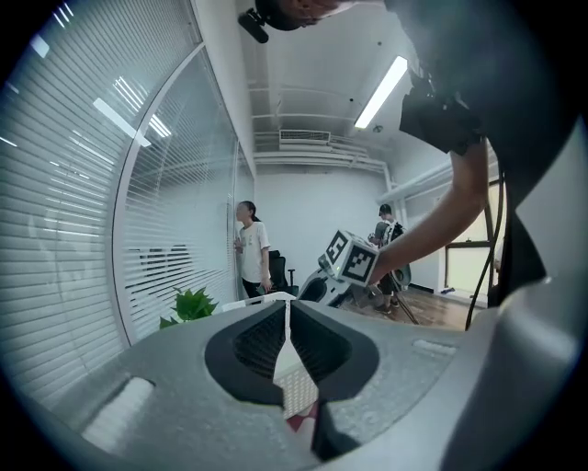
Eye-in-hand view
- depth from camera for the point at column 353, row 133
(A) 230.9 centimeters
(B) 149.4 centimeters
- A
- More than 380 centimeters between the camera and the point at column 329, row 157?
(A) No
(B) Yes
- A
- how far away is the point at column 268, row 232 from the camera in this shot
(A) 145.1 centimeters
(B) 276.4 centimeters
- B
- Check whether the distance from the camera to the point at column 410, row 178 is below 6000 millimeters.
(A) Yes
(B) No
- A
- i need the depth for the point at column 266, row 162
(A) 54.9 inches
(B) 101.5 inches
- B
